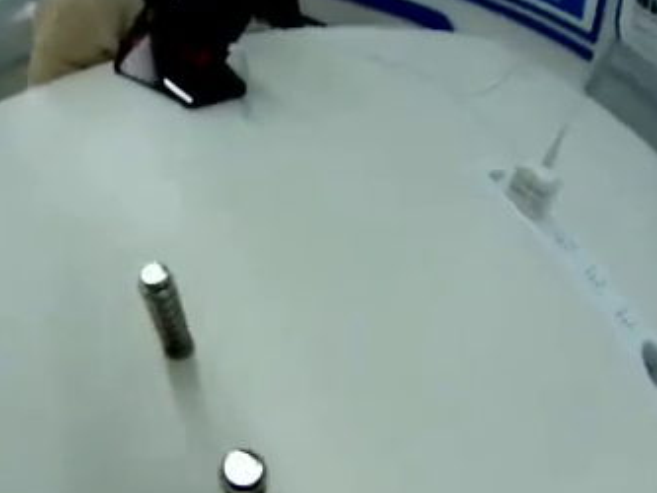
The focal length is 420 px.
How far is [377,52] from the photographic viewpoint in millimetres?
601

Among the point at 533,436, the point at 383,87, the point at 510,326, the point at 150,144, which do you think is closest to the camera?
the point at 533,436

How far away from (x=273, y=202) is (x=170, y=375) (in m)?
0.147

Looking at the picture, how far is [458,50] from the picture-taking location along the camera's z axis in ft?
2.330

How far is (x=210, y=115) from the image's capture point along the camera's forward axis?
0.389 metres

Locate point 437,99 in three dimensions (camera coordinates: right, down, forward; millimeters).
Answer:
(139, -183, 480)

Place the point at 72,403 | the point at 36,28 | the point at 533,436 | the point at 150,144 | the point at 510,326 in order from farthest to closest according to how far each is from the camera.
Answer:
the point at 36,28 → the point at 150,144 → the point at 510,326 → the point at 533,436 → the point at 72,403

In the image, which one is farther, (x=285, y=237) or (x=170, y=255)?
(x=285, y=237)

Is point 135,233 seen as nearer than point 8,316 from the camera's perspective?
No

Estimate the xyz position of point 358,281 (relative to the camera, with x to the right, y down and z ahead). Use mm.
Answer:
(18, 20, 246)

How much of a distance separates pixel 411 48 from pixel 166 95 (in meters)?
0.430

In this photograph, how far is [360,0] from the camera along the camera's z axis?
9.268 ft

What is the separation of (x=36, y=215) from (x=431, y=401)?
306 millimetres

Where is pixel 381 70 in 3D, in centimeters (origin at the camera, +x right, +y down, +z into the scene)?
(8.4, -24.4, 53.5)

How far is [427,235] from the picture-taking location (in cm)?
28.6

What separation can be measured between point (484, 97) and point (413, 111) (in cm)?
16.2

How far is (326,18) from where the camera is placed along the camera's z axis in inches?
127.90

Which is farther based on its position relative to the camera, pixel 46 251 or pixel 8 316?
pixel 46 251

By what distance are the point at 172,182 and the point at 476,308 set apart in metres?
0.233

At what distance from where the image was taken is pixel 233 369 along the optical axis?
193 mm

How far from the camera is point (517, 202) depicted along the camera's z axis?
0.326 meters

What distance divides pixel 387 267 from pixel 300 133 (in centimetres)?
17.2

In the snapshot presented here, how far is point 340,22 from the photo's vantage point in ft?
10.314
